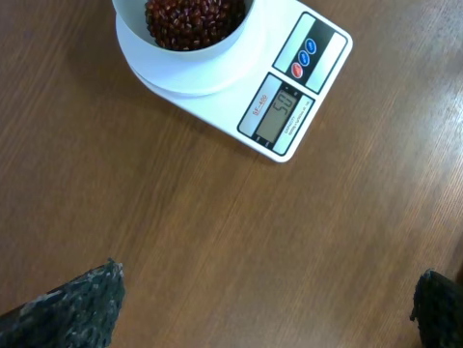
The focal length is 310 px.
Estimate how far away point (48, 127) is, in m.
0.33
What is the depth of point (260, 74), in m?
0.32
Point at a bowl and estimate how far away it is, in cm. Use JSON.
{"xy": [135, 23], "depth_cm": 27.0}
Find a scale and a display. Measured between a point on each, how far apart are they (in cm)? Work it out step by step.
Scale: pixel (253, 90), depth ~ 31.4 cm
Display: pixel (284, 104), depth ~ 31.8 cm
Offset across the image ~ 3.4 cm
Depth offset = 31.8 - 31.4 = 0.4 cm
Straight-line distance = sqrt(offset across the image**2 + depth offset**2) = sqrt(3.4**2 + 0.4**2) = 3.4 cm
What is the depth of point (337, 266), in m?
0.33
